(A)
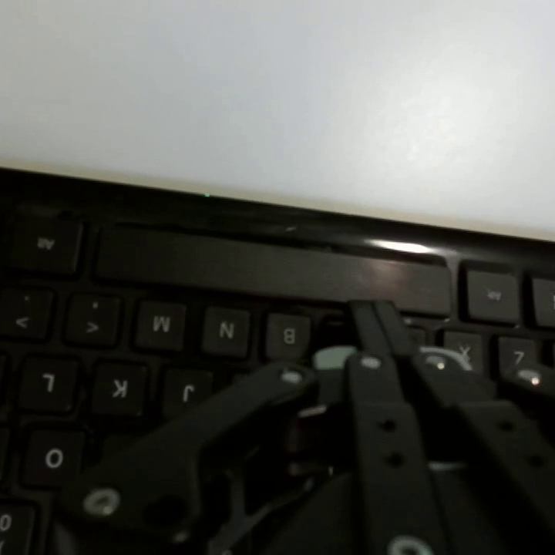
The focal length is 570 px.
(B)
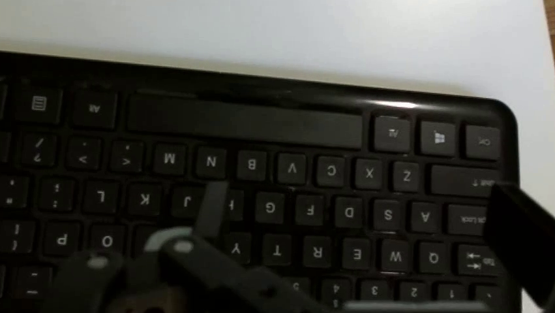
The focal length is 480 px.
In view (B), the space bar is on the left.
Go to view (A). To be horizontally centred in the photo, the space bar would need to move right.
